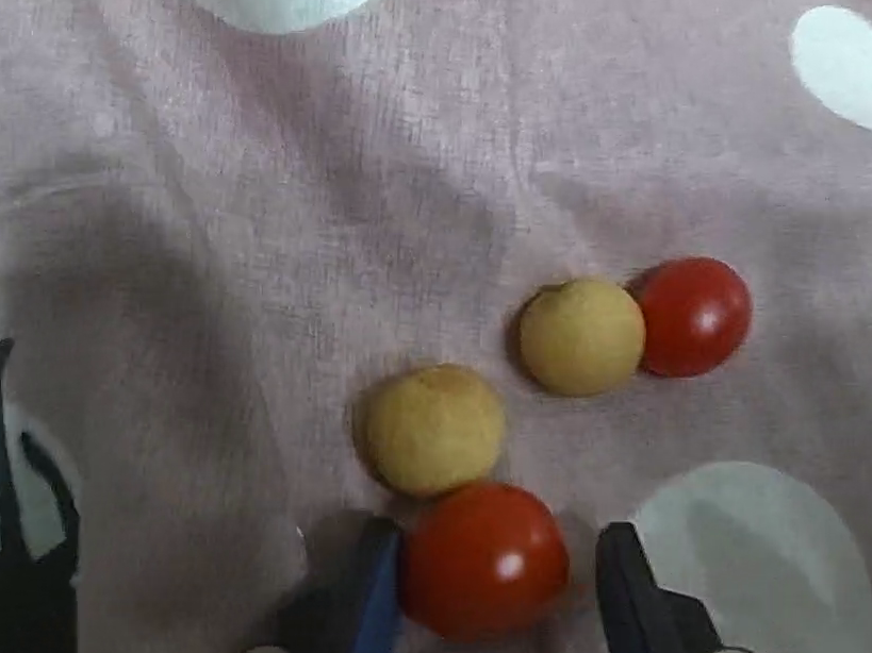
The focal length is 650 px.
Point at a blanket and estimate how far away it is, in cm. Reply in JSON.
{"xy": [618, 55], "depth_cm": 14.4}
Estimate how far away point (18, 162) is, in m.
0.080
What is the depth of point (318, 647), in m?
0.080
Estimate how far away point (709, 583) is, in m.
0.131
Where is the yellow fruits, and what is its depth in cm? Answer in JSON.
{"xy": [431, 428], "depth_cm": 11.7}
